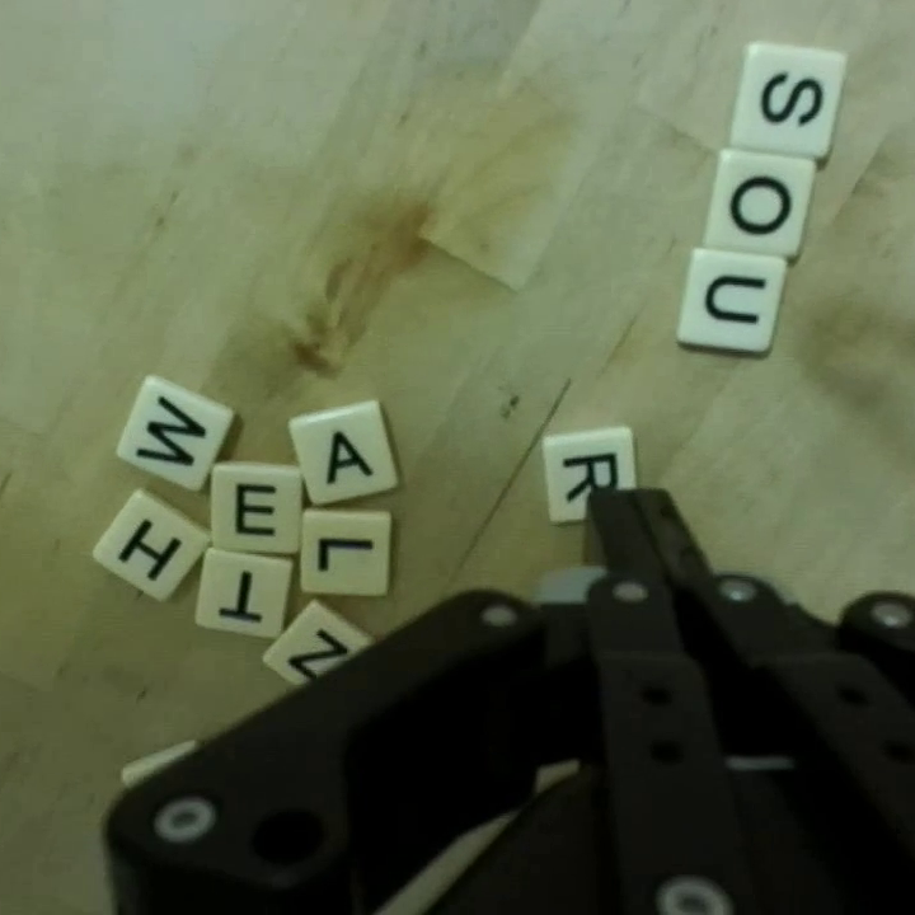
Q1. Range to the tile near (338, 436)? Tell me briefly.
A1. 19.0 cm or so.

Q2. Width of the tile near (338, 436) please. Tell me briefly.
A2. Somewhere near 1.9 cm.

